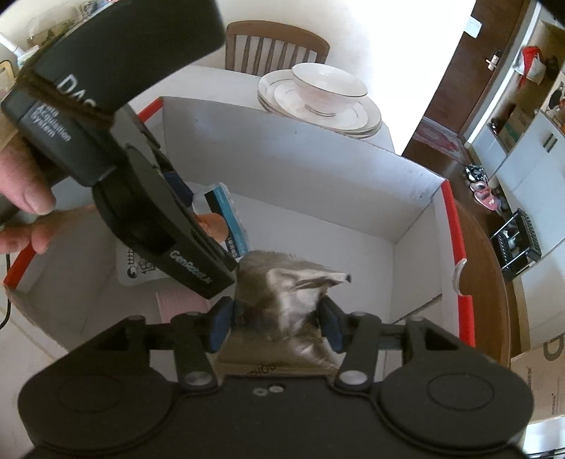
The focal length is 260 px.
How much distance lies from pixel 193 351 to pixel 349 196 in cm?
21.4

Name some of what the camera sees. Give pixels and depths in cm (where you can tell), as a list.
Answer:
- white printed packet [142, 268]
- silver foil bag [286, 304]: 11.8 cm

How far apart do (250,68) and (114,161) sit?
117.0 centimetres

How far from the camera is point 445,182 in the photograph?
19.3cm

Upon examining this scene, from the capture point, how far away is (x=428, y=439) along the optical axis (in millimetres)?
33

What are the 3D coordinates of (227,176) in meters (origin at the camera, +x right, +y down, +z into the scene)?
(-0.052, -0.066, 0.263)

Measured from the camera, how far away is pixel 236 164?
0.248m

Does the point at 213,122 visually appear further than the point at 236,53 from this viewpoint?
No

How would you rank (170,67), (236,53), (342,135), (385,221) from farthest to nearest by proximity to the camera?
(236,53) > (385,221) > (342,135) > (170,67)

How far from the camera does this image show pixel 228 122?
21.2 centimetres

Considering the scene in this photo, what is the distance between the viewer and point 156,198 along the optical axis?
0.094 m

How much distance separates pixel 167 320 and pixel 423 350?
0.186m

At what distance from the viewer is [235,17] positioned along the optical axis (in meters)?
0.813

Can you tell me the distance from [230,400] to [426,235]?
0.218m

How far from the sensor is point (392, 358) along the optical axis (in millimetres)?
192

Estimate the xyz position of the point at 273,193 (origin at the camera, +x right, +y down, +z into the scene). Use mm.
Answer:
(-5, -49, 268)

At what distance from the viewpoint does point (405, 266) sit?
23.3 centimetres

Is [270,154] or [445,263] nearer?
[445,263]
